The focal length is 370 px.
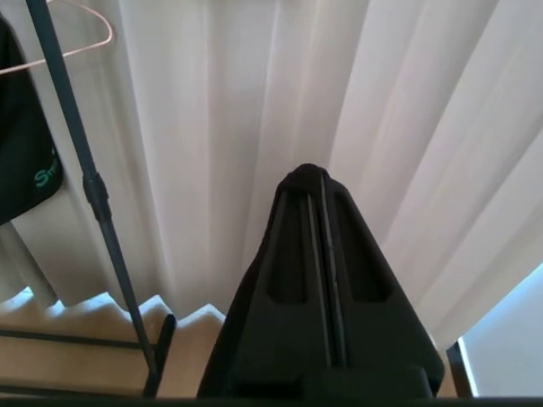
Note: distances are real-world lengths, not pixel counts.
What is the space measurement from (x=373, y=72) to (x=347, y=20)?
10.0 centimetres

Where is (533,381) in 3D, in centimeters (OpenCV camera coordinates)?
(67.5, 45.9, 90.6)

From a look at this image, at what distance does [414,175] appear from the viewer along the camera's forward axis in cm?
78.4

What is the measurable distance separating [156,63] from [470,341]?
4.074 feet

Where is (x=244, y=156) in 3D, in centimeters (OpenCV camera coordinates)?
(-5.4, -9.8, 76.9)

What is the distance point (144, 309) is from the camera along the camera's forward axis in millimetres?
1320

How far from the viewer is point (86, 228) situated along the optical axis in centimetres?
98.1

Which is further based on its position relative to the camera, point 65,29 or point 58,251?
point 58,251

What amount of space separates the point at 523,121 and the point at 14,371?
1.503 m

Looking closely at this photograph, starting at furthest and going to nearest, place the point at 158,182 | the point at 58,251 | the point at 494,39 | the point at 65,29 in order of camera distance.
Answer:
the point at 58,251 → the point at 158,182 → the point at 65,29 → the point at 494,39

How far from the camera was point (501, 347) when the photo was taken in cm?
103.4

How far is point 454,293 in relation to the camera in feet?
3.494

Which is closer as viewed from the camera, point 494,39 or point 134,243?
point 494,39

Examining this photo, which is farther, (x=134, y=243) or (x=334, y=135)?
(x=134, y=243)

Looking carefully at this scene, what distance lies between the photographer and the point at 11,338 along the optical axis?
3.980 feet

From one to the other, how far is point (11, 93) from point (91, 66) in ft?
0.470

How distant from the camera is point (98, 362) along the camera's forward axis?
3.901 feet

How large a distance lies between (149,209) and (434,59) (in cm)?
68.1

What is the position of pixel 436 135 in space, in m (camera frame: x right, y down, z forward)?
(0.323, -0.134, 0.705)

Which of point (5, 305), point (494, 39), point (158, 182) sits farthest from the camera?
point (5, 305)

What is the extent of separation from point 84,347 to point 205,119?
910 millimetres

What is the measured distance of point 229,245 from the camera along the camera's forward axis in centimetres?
102.0

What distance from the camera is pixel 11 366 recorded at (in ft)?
3.790
